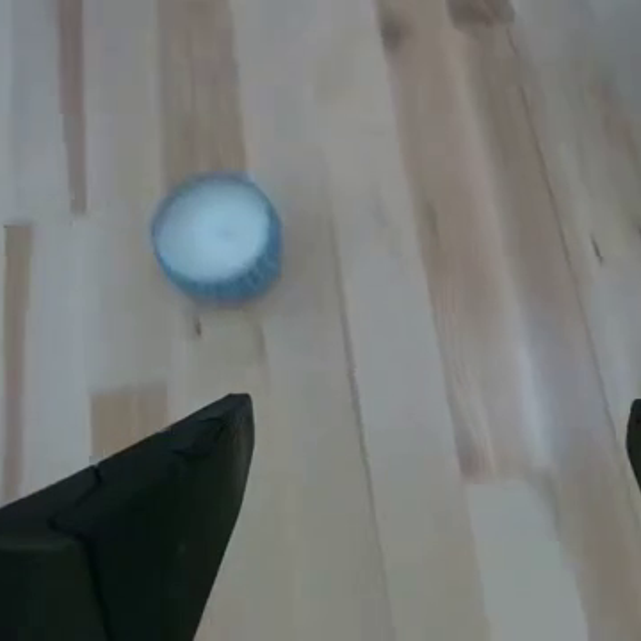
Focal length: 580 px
- Side of the cup at x=214, y=234 with respect to the end effector: left or right?
- left
- Along the approach vector, what's the offset from the TCP to the cup at x=214, y=234?
- approximately 182 millimeters
